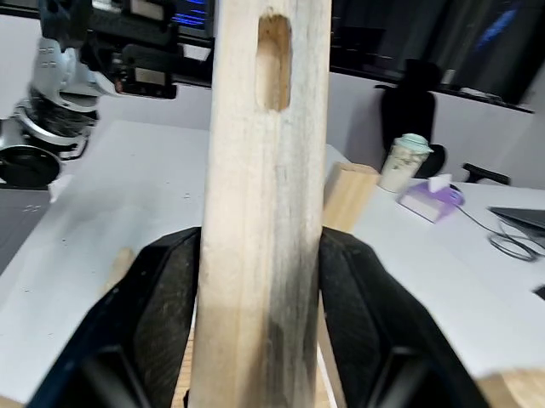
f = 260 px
[INFO] point 272,392 depth value: 7.8cm
[INFO] distance camera to point 44,89: 25.9cm
[INFO] depth at point 220,158: 8.4cm
[INFO] camera-to-point 289,327 distance: 8.0cm
[INFO] depth reading for point 39,366: 25.4cm
[INFO] range to point 248,315: 8.0cm
[INFO] measured distance point 340,187 to point 248,315: 14.6cm
[INFO] depth of point 340,187: 20.0cm
